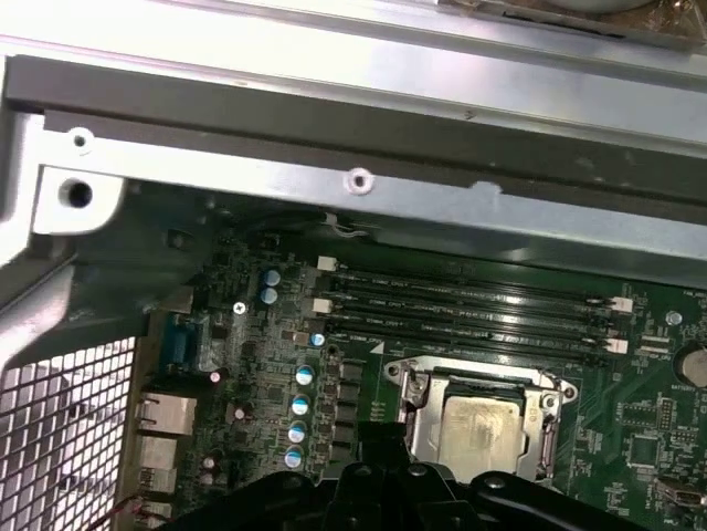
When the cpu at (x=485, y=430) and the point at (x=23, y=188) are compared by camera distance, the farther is the cpu at (x=485, y=430).
